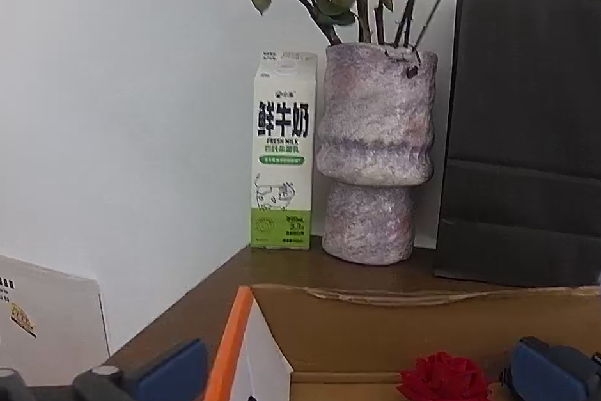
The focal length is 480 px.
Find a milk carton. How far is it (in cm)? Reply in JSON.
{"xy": [284, 82], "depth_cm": 52.1}
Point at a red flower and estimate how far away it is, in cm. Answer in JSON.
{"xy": [447, 385], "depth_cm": 26.6}
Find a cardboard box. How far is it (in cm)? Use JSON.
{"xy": [320, 359], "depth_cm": 30.8}
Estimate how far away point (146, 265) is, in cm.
73.4
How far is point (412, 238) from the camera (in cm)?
56.6
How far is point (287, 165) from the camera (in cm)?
54.4
